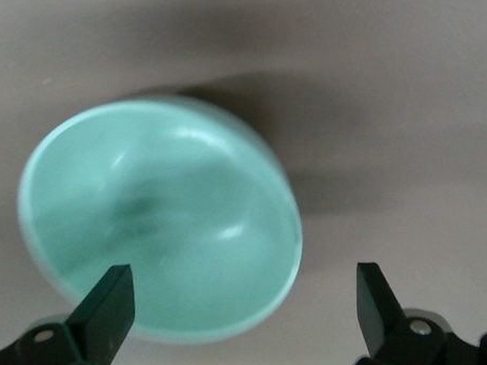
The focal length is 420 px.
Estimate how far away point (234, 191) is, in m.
0.23
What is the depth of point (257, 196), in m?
0.23
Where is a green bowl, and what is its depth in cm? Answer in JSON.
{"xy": [161, 185], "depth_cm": 23.5}
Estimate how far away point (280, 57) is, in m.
0.20
